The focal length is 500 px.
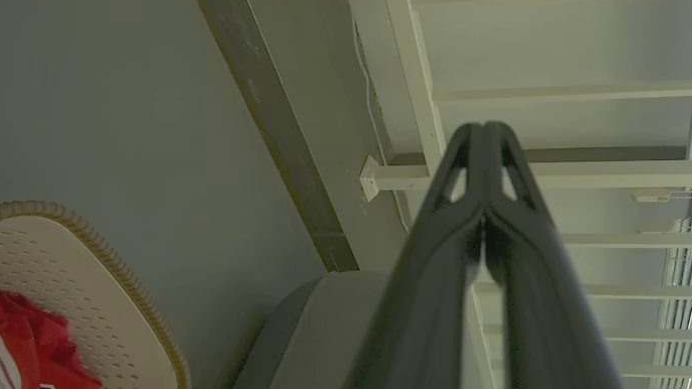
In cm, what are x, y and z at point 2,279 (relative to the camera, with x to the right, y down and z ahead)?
(-26.5, 6.3, 45.6)

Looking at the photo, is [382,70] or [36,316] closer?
[36,316]

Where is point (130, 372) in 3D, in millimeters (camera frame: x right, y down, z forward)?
(-191, 158, 524)

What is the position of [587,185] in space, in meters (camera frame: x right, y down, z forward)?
(0.462, -0.009, 0.894)

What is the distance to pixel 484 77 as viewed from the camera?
1.061m

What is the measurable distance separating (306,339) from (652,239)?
72.9 centimetres

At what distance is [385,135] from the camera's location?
1135 mm

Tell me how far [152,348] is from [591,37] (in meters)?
0.901

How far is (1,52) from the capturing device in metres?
0.479

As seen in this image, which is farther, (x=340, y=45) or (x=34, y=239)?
(x=340, y=45)

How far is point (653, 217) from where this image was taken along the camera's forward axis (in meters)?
1.020

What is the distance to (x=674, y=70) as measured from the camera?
900 millimetres

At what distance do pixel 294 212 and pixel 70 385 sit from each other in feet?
1.573

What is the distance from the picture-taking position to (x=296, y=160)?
860mm

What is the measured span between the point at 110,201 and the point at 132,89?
0.418ft

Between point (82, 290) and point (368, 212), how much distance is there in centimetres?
66.2

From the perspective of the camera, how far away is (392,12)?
2.447ft

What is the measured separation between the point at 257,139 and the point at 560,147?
0.666m

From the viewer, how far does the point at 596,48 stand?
3.035 feet

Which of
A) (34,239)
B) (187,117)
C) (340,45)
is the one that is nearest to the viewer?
(34,239)

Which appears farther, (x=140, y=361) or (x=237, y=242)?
(x=237, y=242)

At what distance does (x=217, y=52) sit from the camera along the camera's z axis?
732 mm

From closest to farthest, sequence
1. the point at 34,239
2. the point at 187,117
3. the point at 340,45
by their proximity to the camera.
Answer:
the point at 34,239 < the point at 187,117 < the point at 340,45
